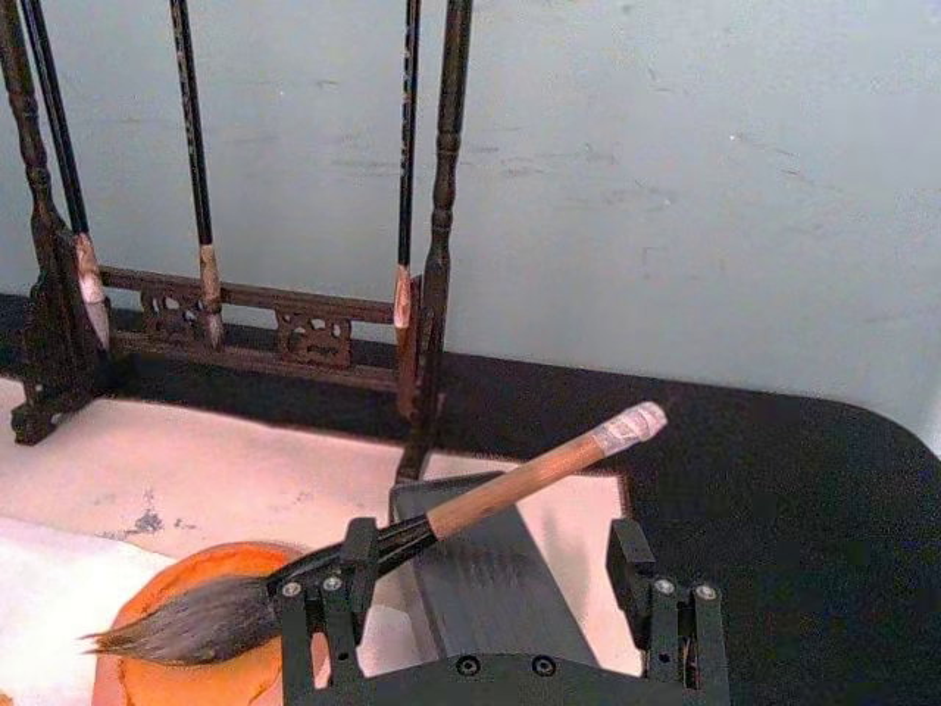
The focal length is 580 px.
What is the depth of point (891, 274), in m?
0.456
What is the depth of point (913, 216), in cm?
43.6
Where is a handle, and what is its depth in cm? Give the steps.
Position in the image: (638, 422)
Edges: (431, 527), (661, 412)
Size in the image = sqrt((661 - 431)**2 + (527 - 412)**2) = 257 px
Real size ~ 11.4 cm
Distance = focal length * real size / size in the image = 580 * 11.4 / 257 = 25.7 cm
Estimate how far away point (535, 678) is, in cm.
9.8
